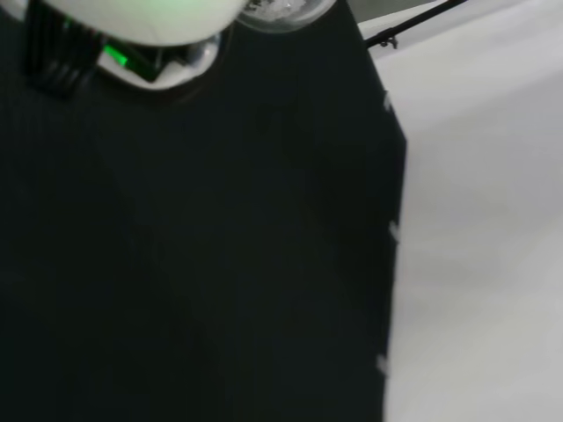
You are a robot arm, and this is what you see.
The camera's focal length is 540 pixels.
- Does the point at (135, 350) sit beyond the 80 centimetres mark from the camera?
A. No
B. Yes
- A
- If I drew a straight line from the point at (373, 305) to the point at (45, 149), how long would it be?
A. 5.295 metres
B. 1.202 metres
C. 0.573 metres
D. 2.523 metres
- C
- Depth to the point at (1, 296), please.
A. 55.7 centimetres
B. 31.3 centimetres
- B
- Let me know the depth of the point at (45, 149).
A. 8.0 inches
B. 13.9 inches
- B
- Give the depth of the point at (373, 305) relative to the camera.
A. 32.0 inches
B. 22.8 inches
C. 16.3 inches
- A
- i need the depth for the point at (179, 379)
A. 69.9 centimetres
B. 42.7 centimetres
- B
